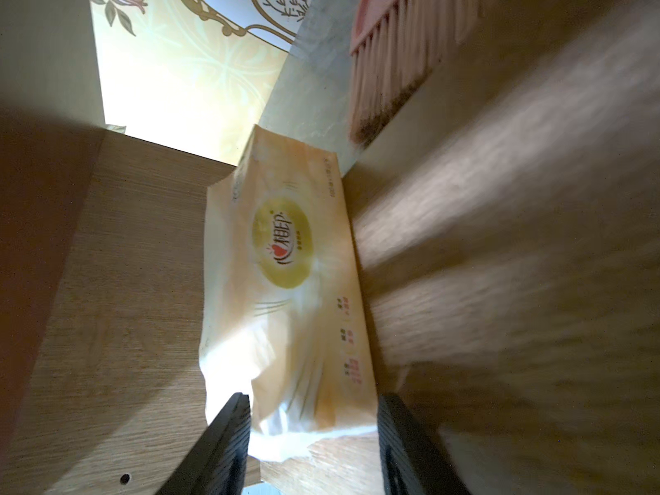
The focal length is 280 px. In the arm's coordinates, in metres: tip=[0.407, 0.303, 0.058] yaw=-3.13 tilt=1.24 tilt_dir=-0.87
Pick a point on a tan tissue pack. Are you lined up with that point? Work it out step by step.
Tan tissue pack: at (301, 298)
Going straight down, the gripper lands at: (310, 407)
Offset right in the picture ≈ 0.000 m
Offset up in the picture ≈ 0.035 m
Picture right, in the arm's axes = (cos(yaw), sin(yaw)) = (cos(-3.13), sin(-3.13)) = (-1.000, -0.012)
Picture up, in the arm's axes = (-sin(yaw), cos(yaw)) = (0.012, -1.000)
Move = offset right × picture right + offset up × picture up = 0.000 × (-1.000, -0.012) + 0.035 × (0.012, -1.000) = (0.000, -0.035) m
Target = tip + move = (0.407, 0.303) + (0.000, -0.035) = (0.407, 0.268) m
Distance to move = √(0.000² + (-0.035)²) = 0.035 m
Lined up (within 0.02 m)? 0.035 ≥ 0.02, so no
